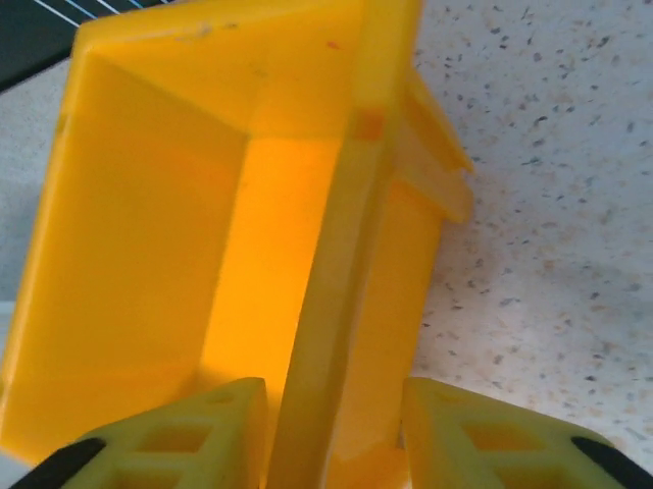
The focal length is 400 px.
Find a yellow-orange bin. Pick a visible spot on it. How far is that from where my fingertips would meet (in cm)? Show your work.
Where the fingertips would meet: at (333, 396), depth ≈ 9.3 cm
Yellow-orange bin: at (255, 182), depth ≈ 18.3 cm
Ahead = object depth - fingertip depth = 18.3 - 9.3 = 9.0 cm
Right of the fingertips ≈ -3.4 cm
Down from the fingertips ≈ -6.5 cm
Straight-line distance = sqrt(ahead^2 + right^2 + down^2) = sqrt(9.0^2 + (-3.4)^2 + (-6.5)^2) = 11.6 cm
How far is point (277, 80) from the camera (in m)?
0.126
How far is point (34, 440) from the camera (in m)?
0.135
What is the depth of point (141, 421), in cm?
6.9
